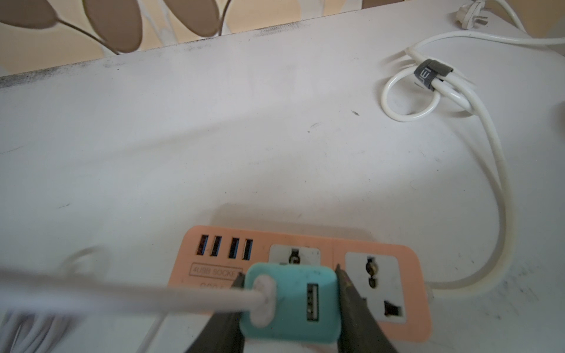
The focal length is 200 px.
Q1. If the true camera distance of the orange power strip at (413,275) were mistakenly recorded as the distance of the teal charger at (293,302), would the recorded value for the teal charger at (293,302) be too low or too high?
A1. too high

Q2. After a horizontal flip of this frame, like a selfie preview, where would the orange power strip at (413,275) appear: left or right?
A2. left

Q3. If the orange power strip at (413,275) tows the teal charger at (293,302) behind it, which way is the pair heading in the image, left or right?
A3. right

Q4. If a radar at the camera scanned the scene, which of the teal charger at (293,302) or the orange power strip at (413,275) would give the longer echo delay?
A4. the orange power strip

